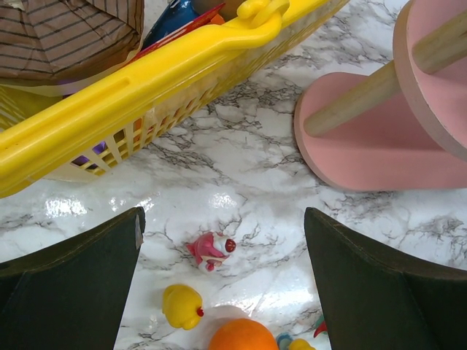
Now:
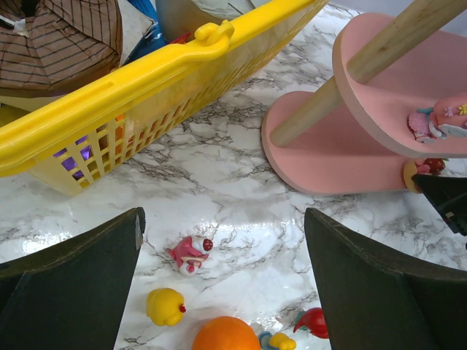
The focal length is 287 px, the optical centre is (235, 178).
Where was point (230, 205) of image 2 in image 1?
[255, 198]
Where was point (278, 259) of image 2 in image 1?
[302, 259]
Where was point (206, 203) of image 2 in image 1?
[230, 194]
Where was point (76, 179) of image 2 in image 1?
[90, 171]
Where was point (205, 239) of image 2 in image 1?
[227, 239]
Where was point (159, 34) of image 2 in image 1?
[187, 2]
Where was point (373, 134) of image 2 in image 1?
[434, 136]
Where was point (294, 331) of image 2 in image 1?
[314, 335]
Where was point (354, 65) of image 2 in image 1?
[424, 50]
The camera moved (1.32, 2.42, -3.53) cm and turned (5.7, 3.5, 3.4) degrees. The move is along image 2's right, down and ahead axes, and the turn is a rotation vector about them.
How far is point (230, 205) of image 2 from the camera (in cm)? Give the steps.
In image 1: (255, 198)
Lens distortion: small
With the camera's turn undone = (255, 198) rotated by (-5.7, -3.5, -3.4) degrees = (240, 226)
Parallax in y = 226 − 205 = 21 px
Pixels from centre = 226 − 178 = 48 px
Depth = (focal length × move down − pixels from centre × move ahead) / parallax = (287 × 2.42 − 48 × (-3.53)) / 21 = (694.54 − (-169.44)) / 21 = 863.98 / 21 = 41.1 cm
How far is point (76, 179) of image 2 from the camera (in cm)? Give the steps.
In image 1: (90, 171)
Lens distortion: small
With the camera's turn undone = (90, 171) rotated by (-5.7, -3.5, -3.4) degrees = (67, 209)
Parallax in y = 209 − 179 = 30 px
Pixels from centre = 209 − 178 = 31 px
Depth = (focal length × move down − pixels from centre × move ahead) / parallax = (287 × 2.42 − 31 × (-3.53)) / 30 = (694.54 − (-109.43)) / 30 = 803.97 / 30 = 26.8 cm
